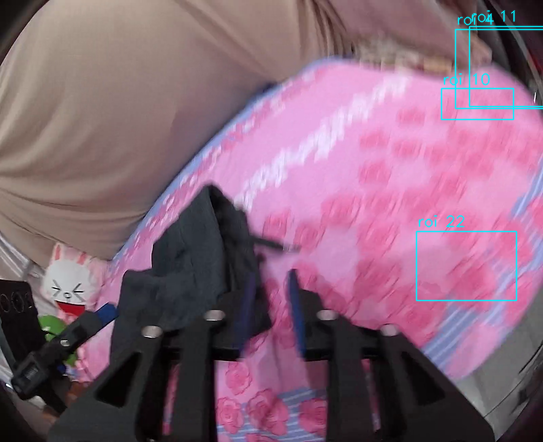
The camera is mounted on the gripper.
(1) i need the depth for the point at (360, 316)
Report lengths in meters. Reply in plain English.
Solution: The image puts the point at (360, 316) at a depth of 0.12 metres.
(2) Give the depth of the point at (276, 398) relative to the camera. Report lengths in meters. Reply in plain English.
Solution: The point at (276, 398) has a depth from the camera of 0.12 metres.
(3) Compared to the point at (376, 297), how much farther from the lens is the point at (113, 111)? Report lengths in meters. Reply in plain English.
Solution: Compared with the point at (376, 297), the point at (113, 111) is farther from the lens by 0.25 metres.
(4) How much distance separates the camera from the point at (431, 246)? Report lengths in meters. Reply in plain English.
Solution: From the lens, the point at (431, 246) is about 0.11 metres away.
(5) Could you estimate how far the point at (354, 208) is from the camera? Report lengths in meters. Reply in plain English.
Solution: In this image, the depth of the point at (354, 208) is roughly 0.18 metres.
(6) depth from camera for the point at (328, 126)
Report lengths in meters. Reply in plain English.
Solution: The point at (328, 126) sits 0.28 metres from the camera.
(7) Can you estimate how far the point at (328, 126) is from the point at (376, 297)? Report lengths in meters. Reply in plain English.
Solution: The real-world distance between the point at (376, 297) and the point at (328, 126) is approximately 0.25 metres.
